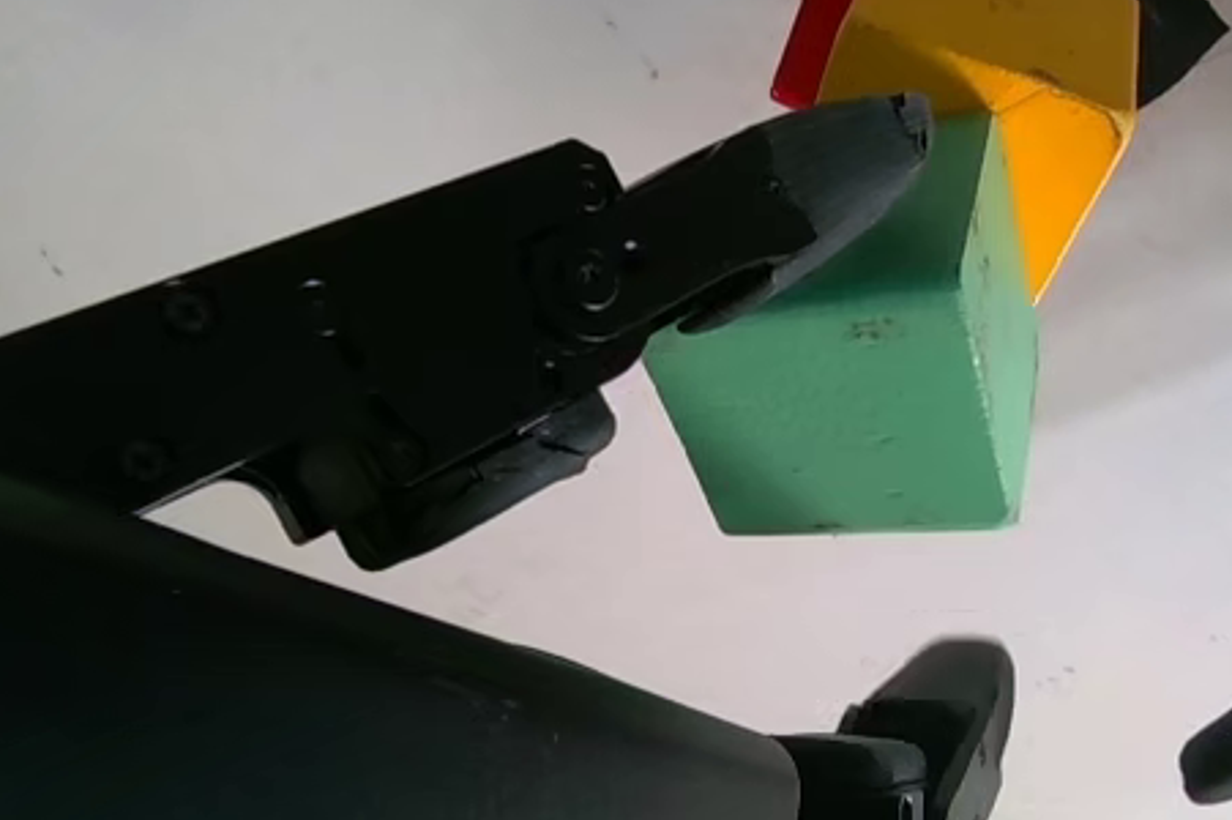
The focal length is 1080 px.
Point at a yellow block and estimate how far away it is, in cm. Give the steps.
Pixel: (962, 17)
Endpoints: (844, 25), (1116, 160)
Size in pixels = √((1116 - 844)² + (160 - 25)²) = 304 px
Actual size ≈ 4.6 cm
Distance from the camera = focal length × actual size / size in pixels = 1080 × 4.6 / 304 = 16.3 cm
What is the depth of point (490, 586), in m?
0.459
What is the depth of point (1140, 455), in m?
0.324
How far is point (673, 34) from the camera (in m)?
0.277
